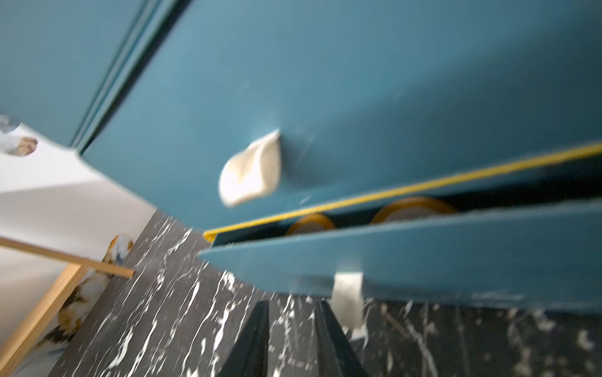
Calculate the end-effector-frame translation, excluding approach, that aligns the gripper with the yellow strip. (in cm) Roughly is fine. Right: 5 cm, up: 7 cm
